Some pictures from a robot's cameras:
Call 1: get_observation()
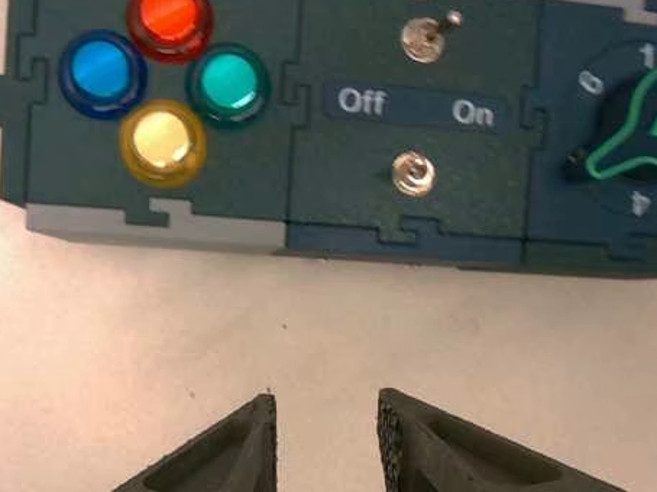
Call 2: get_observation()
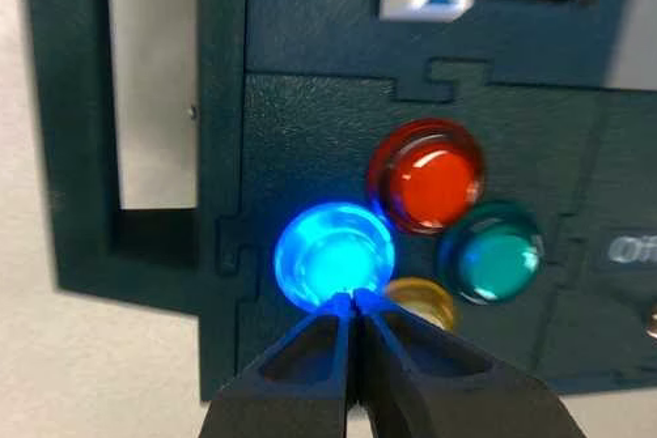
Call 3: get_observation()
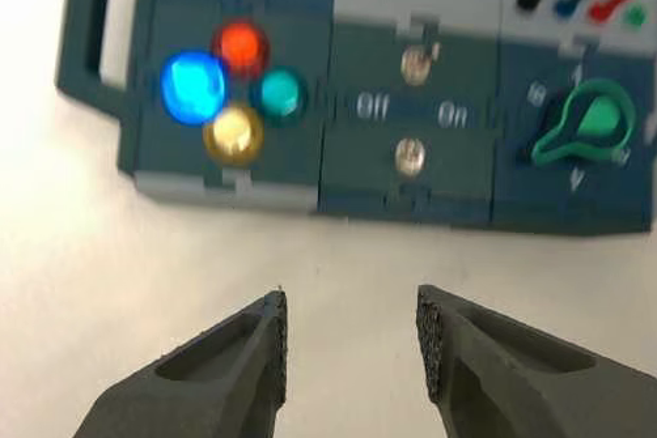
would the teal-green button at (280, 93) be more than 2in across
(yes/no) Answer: no
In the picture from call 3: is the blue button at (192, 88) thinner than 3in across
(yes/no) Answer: yes
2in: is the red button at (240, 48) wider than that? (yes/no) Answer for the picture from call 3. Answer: no
